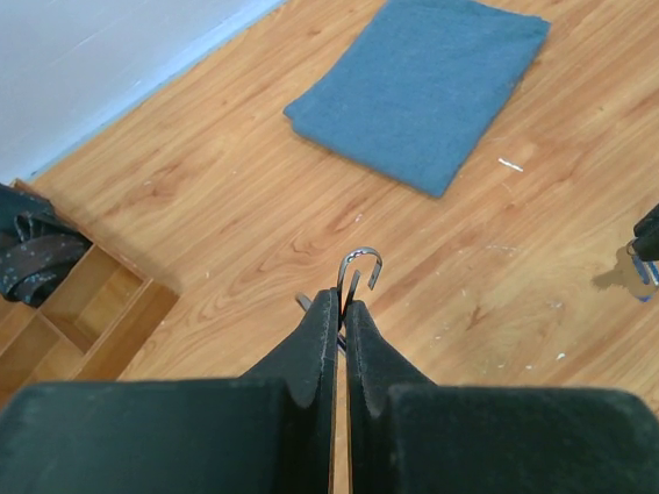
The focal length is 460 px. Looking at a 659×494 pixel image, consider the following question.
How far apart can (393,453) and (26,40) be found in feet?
2.150

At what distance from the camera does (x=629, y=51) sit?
18.01 inches

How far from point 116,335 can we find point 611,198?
0.465 metres

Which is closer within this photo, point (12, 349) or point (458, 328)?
point (458, 328)

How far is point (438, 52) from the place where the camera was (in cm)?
50.1

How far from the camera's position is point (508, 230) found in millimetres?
407

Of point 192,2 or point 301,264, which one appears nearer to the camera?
point 301,264

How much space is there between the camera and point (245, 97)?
57.3 cm

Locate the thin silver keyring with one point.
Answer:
[359,265]

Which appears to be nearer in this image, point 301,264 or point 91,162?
point 301,264

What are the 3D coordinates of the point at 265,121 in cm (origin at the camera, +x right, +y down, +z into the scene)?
(-7.6, -15.0, 54.5)

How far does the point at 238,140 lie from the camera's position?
0.543m

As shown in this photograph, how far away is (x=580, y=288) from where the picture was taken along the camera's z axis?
0.368 meters

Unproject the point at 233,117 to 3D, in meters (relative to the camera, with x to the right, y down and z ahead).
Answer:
(-0.118, -0.159, 0.563)

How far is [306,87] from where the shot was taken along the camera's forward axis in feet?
1.816

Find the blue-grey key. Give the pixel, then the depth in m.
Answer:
(643,277), 0.197 m

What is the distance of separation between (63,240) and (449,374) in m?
0.389

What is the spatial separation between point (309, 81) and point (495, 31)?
0.718 ft

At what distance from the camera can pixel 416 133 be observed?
0.460m
